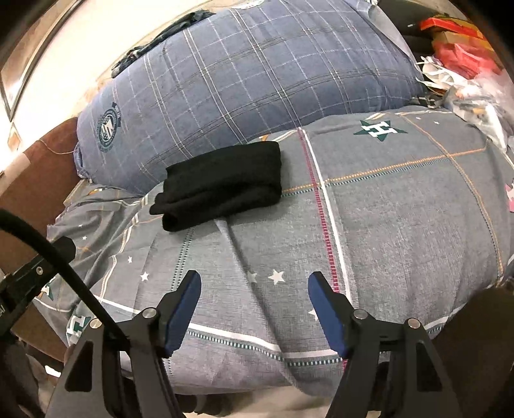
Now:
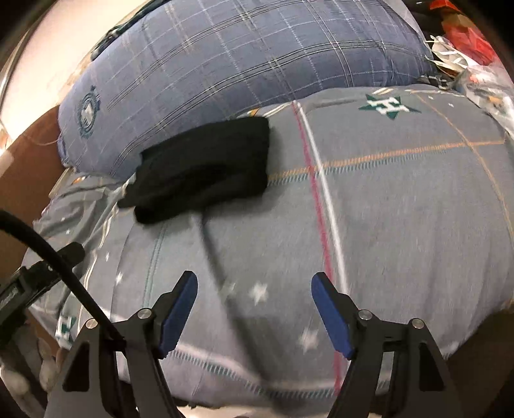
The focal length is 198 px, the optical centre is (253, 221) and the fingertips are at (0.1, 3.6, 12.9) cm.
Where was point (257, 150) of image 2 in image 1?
[273, 169]
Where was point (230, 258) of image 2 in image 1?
[251, 254]
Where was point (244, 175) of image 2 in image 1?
[263, 188]
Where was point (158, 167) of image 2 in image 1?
[183, 180]
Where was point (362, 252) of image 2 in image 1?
[357, 248]
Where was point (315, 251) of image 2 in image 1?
[320, 247]
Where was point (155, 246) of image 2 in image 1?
[183, 247]
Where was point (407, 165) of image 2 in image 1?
[393, 177]
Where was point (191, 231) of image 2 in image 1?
[216, 234]
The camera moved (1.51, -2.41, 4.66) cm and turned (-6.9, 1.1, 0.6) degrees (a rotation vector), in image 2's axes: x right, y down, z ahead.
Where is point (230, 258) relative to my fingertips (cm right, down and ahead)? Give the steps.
Match in image 1: (251, 254)
Lens distortion: small
Corrected for the turn = (251, 254) rotated by (6.9, -1.1, -0.6) degrees = (247, 230)
Disparity in y = 230 - 258 = -28 px
Pixels from centre = 230 - 221 = 9 px
Depth = (focal length · move down - pixels from centre · move ahead) / disparity = (198 · (-2.41) - 9 · 4.66) / (-28) = (-477.18 - 41.94) / (-28) = -519.12 / (-28) = 18.5 cm
Right of the camera = (x - centre x) · depth / focal length = (230 - 253) · 18.5 / 198 = -2.1 cm
Down from the camera = (y - centre y) · depth / focal length = (258 - 221) · 18.5 / 198 = 3.5 cm
Offset = (right, down, depth) - fingertips = (-2.1, 3.5, 18.5) - (0.1, 3.6, 12.9) = (-2.2, -0.1, 5.6) cm
Would the fingertips close on that exact spot? no
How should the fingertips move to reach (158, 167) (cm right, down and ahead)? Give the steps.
Match in image 1: (183, 180)
Lens distortion: too large to triangulate
Depth ≈ 22.6 cm
Right of the camera ≈ -12.2 cm
Down from the camera ≈ -7.0 cm
Offset = (right, down, depth) - fingertips = (-12.2, -7.0, 22.6) - (0.1, 3.6, 12.9) = (-12.3, -10.6, 9.7) cm
Would the fingertips close on that exact spot? no
